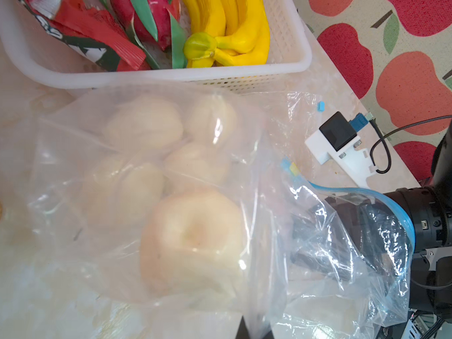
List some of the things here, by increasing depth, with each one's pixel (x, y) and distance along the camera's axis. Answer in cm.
- red snack package: [94, 33]; 19.3 cm
- yellow banana bunch: [228, 32]; 34.6 cm

